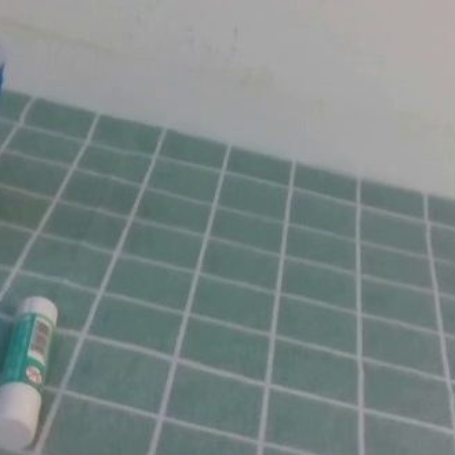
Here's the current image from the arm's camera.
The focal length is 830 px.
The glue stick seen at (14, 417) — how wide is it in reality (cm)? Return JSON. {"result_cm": 1.9}
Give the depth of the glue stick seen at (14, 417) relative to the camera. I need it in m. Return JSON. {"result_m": 0.351}
